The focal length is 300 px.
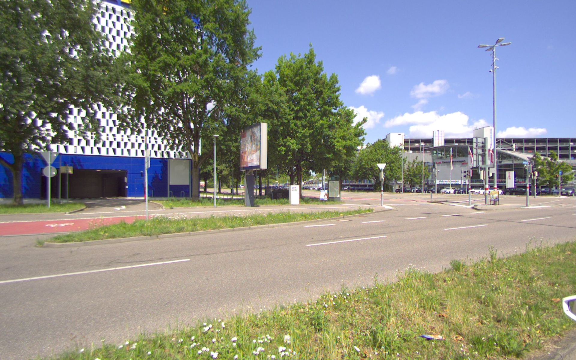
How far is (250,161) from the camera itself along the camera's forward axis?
20153mm

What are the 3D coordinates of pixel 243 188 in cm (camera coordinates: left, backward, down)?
(326, -2075, 42)

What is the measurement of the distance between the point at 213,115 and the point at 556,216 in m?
21.8

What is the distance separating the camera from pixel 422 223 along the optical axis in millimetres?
12057

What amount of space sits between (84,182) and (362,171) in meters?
57.8

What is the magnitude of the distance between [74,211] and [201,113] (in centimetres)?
1061

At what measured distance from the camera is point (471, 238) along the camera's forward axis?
26.9ft

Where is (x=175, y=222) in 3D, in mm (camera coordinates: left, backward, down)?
(4041, -10409, 1369)

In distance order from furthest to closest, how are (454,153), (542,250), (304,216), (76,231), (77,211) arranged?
(454,153) → (77,211) → (304,216) → (76,231) → (542,250)

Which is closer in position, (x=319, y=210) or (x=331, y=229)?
(x=331, y=229)

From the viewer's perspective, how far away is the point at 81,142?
31345 millimetres

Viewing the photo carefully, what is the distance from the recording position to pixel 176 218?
1195cm

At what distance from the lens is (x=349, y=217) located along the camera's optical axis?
14.5m

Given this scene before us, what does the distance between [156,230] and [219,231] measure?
198 cm

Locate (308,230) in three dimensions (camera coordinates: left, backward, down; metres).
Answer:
(-0.64, -10.11, 1.59)

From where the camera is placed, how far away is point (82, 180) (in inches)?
1511

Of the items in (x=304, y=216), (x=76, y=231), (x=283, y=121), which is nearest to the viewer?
(x=76, y=231)

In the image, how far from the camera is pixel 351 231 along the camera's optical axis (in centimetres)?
975

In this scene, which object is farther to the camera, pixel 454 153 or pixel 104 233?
pixel 454 153

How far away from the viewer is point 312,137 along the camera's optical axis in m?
35.0

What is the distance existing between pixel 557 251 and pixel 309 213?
9.86 metres

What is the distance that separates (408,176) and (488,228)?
187 ft

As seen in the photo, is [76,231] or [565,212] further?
[565,212]
